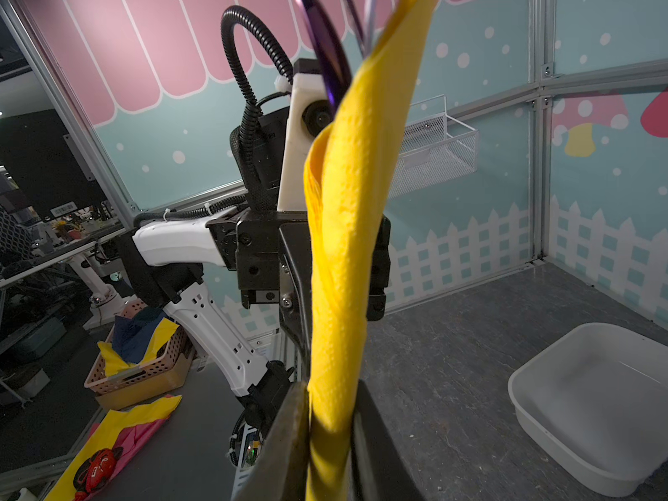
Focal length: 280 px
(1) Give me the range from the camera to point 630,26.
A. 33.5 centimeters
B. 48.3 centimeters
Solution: B. 48.3 centimeters
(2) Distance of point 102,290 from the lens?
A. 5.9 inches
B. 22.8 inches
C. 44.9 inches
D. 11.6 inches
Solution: C. 44.9 inches
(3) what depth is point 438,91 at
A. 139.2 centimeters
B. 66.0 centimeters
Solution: B. 66.0 centimeters
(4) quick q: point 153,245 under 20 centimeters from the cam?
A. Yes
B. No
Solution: B. No
